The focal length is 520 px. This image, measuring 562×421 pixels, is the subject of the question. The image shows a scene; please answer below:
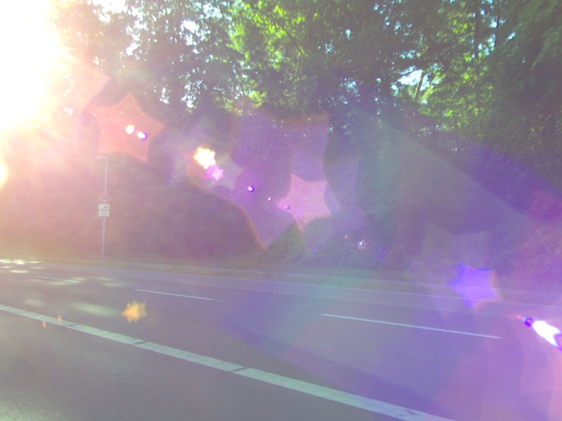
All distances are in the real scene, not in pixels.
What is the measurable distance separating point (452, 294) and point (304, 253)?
9.63m

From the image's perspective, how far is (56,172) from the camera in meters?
39.6

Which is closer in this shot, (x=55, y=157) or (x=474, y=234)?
(x=474, y=234)

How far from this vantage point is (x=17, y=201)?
46535mm

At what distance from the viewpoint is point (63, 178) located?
38433 millimetres

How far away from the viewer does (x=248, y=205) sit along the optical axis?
98.7ft

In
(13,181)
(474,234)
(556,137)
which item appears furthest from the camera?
(13,181)

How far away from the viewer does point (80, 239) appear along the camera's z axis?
3440 cm

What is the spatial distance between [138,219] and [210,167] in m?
7.29

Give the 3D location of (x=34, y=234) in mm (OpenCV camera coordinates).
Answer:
(-19483, 1861, 42991)

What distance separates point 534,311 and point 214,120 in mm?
21892

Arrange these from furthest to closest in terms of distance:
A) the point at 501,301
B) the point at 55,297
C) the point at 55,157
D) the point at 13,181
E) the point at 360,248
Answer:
the point at 13,181 > the point at 55,157 > the point at 360,248 > the point at 55,297 > the point at 501,301

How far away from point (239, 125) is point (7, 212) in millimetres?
23239

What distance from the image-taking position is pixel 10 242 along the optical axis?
42776mm

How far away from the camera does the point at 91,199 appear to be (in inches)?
1384

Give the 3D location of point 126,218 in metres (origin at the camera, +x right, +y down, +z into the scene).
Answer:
(-9.87, 0.52, 34.23)

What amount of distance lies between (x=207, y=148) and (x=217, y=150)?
3.08 meters

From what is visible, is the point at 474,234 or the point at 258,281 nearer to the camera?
the point at 258,281

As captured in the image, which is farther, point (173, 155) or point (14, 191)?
point (14, 191)

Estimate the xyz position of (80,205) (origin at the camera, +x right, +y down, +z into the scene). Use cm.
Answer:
(-1301, -30, 3511)

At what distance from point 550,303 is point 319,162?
837 inches

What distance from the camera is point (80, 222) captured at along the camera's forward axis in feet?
113

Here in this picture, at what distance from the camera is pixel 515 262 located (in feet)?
48.3
